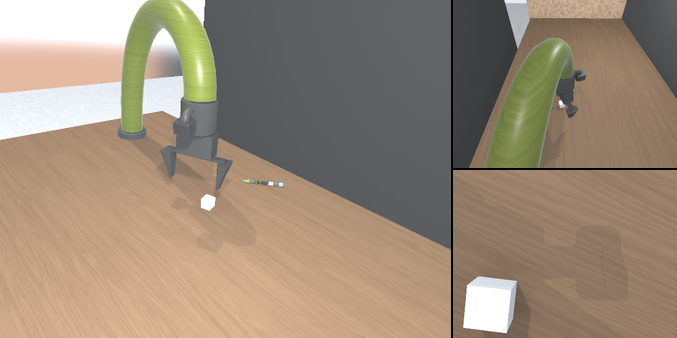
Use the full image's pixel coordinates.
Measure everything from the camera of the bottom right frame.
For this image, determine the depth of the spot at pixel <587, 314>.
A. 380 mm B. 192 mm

B.

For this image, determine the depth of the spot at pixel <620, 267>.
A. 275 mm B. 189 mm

B.

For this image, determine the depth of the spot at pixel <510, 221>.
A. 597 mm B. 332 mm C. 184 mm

C.

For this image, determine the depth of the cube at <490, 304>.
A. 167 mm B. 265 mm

A.

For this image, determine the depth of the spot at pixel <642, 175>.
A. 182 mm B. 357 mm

A.

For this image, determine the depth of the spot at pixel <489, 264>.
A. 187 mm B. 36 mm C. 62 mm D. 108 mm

A.

